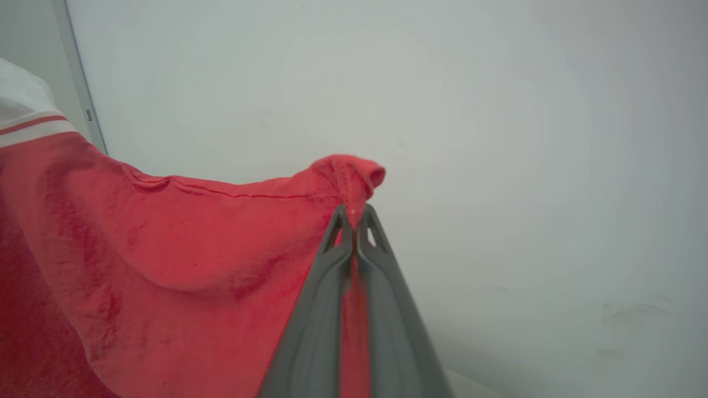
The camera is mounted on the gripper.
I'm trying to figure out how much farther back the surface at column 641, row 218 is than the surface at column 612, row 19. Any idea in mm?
around 58 mm

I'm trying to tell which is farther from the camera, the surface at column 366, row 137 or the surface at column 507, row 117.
the surface at column 366, row 137

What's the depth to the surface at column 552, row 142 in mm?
around 374 mm

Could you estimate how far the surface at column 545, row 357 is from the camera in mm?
around 503 mm

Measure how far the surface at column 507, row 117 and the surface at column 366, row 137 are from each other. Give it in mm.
around 225 mm

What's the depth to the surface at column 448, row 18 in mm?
around 374 mm

